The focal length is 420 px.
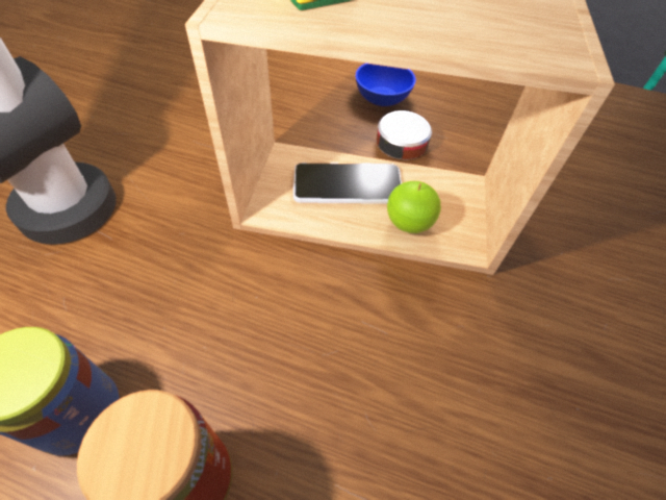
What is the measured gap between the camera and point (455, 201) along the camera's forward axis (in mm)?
614

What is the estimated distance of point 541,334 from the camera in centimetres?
50.7

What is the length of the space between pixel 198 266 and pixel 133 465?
293 millimetres

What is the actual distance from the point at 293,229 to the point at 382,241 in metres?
0.12

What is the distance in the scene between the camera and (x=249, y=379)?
46.1 cm

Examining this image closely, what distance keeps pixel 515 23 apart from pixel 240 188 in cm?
35.1

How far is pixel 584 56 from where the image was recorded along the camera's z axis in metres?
0.36

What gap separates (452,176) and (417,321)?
0.822 feet

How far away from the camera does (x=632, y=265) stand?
573mm

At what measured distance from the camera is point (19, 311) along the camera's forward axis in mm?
496

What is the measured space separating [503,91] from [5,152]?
0.78 m

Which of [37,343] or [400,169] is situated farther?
[400,169]

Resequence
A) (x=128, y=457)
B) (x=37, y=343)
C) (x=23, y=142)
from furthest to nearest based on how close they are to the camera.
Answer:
(x=23, y=142) > (x=37, y=343) > (x=128, y=457)

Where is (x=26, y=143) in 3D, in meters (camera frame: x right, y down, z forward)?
(-0.325, -0.113, 0.451)

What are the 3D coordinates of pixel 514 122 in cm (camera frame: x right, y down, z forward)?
(23.2, -16.3, 54.3)

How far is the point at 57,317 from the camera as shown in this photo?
49.5cm

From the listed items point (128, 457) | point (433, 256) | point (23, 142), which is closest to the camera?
point (128, 457)

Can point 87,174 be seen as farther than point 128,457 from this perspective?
Yes

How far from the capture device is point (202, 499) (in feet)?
1.06

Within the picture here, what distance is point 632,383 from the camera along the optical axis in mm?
476

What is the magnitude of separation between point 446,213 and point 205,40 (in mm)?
378

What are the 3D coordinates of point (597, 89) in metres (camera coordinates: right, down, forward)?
(0.210, -0.128, 0.338)
